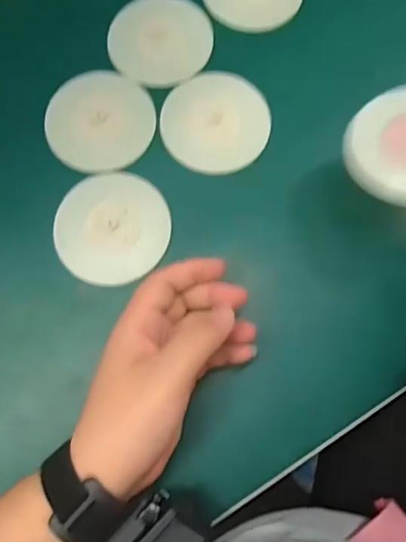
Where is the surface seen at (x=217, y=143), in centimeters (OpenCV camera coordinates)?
(1.1, -10.1, 38.0)

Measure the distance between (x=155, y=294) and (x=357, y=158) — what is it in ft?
0.513

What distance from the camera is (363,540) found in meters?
0.391

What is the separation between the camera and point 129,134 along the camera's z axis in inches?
14.87

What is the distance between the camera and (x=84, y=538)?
0.258 metres

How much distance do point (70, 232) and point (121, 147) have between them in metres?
0.079

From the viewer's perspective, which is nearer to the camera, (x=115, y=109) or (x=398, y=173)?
(x=398, y=173)

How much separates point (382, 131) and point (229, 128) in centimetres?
12.3

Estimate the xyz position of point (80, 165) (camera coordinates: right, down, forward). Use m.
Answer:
(-0.094, -0.081, 0.366)

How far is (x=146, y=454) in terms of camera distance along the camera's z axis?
26.4cm

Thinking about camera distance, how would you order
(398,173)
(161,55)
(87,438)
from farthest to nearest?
(161,55) > (398,173) > (87,438)

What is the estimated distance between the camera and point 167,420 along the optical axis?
265 millimetres

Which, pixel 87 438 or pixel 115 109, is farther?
pixel 115 109

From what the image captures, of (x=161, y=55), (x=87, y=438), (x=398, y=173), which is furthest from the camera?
(x=161, y=55)

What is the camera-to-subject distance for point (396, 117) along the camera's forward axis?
0.306 metres

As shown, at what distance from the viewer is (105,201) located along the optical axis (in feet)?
1.169

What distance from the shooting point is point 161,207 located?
363mm

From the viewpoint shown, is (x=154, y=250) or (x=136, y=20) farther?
(x=136, y=20)

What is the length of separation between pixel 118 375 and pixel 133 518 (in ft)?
0.278

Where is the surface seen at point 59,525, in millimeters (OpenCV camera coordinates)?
(-75, 133, 254)

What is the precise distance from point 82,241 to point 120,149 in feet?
0.263

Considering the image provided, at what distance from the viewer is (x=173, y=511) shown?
275 mm

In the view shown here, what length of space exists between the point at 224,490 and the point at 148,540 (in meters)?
0.071
